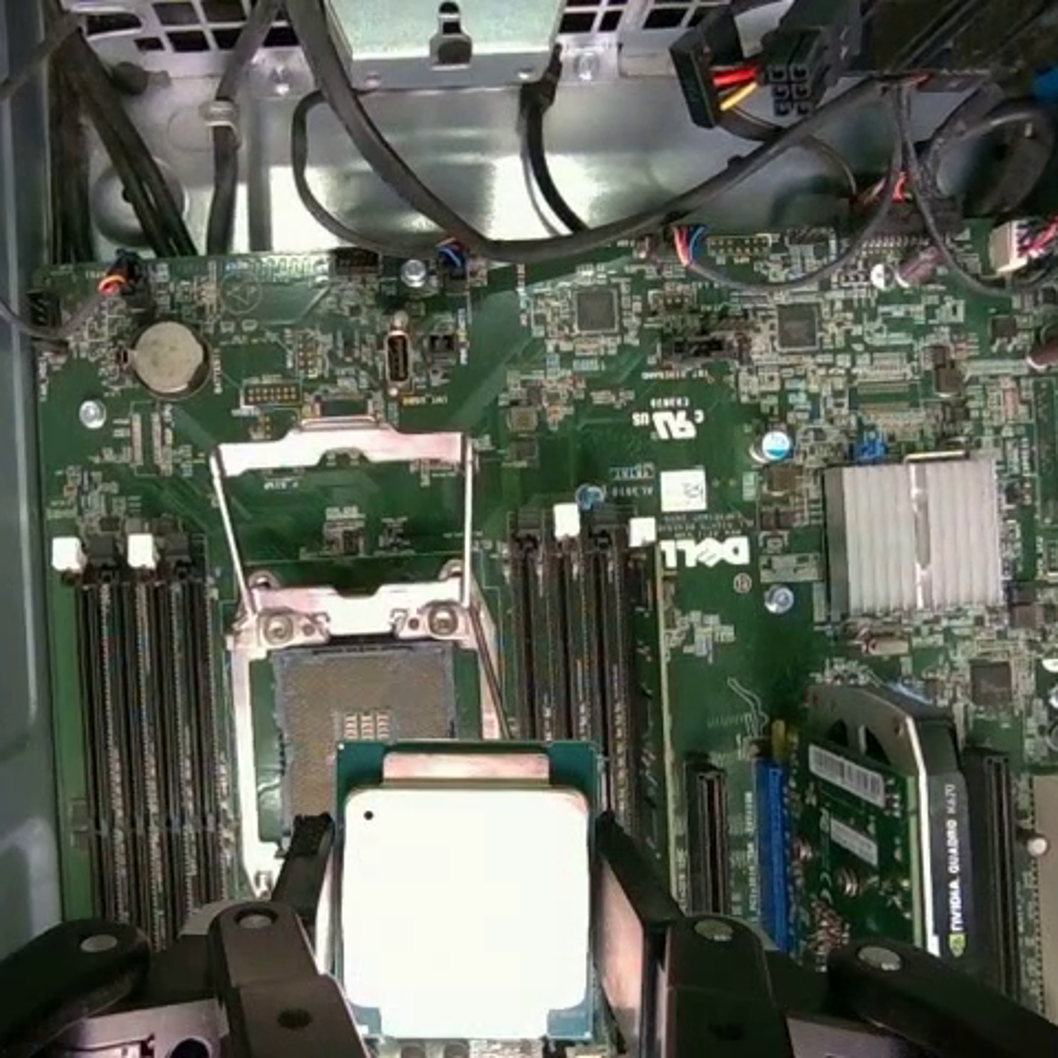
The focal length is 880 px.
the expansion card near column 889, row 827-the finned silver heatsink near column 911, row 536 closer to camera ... The expansion card
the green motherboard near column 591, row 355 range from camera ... 25.2 centimeters
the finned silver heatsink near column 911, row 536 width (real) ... 4.6 centimeters
